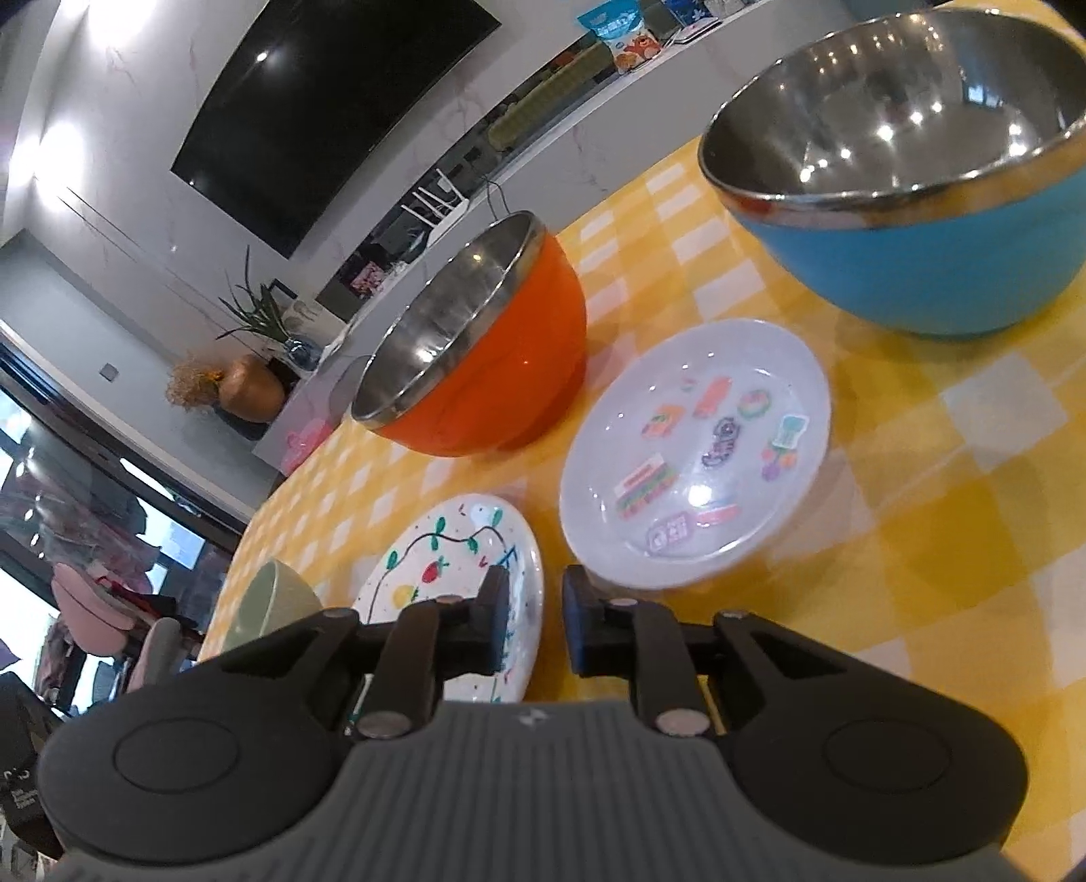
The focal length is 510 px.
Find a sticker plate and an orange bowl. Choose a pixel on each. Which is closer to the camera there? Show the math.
Sticker plate: at (700, 455), depth: about 15.2 cm
Orange bowl: at (476, 353), depth: about 17.4 cm
Comparison: 15.2 < 17.4
Closer: sticker plate
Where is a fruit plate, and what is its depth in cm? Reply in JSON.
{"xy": [448, 550], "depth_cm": 19.8}
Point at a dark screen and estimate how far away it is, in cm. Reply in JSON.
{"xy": [326, 116], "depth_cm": 127.2}
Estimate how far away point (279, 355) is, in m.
2.091
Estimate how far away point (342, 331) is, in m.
1.882
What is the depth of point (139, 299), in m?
1.875
